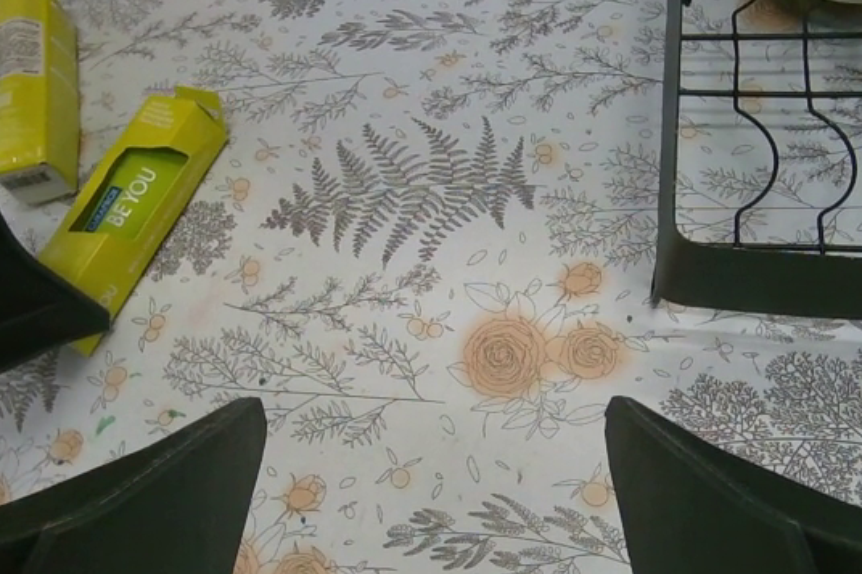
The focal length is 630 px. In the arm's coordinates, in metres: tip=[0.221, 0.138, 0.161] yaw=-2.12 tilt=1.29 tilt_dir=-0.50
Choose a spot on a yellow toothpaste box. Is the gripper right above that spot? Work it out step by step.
Yellow toothpaste box: at (124, 213)
Spot straight below the gripper: (497, 506)
Gap right in the image ≈ -0.205 m
Gap up in the image ≈ 0.163 m
Image right, in the arm's axes = (cos(yaw), sin(yaw)) = (cos(-2.12), sin(-2.12)) = (-0.522, -0.853)
Image up, in the arm's axes = (-sin(yaw), cos(yaw)) = (0.853, -0.522)
Move = gap right × image right + gap up × image up = -0.205 × (-0.522, -0.853) + 0.163 × (0.853, -0.522) = (0.246, 0.090) m
Target = tip + move = (0.221, 0.138) + (0.246, 0.090) = (0.467, 0.228) m
Length of the move = √(0.246² + 0.090²) = 0.262 m
Lined up (within 0.02 m)? 0.262 ≥ 0.02, so no
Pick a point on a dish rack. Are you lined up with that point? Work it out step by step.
Dish rack: at (808, 114)
Spot straight below the gripper: (497, 506)
Gap right in the image ≈ 0.173 m
Gap up in the image ≈ 0.197 m
Image right, in the arm's axes = (cos(yaw), sin(yaw)) = (cos(-2.12), sin(-2.12)) = (-0.522, -0.853)
Image up, in the arm's axes = (-sin(yaw), cos(yaw)) = (0.853, -0.522)
Move = gap right × image right + gap up × image up = 0.173 × (-0.522, -0.853) + 0.197 × (0.853, -0.522) = (0.078, -0.250) m
Target = tip + move = (0.221, 0.138) + (0.078, -0.250) = (0.299, -0.112) m
Length of the move = √(0.078² + (-0.250)²) = 0.262 m
Lined up (within 0.02 m)? 0.262 ≥ 0.02, so no
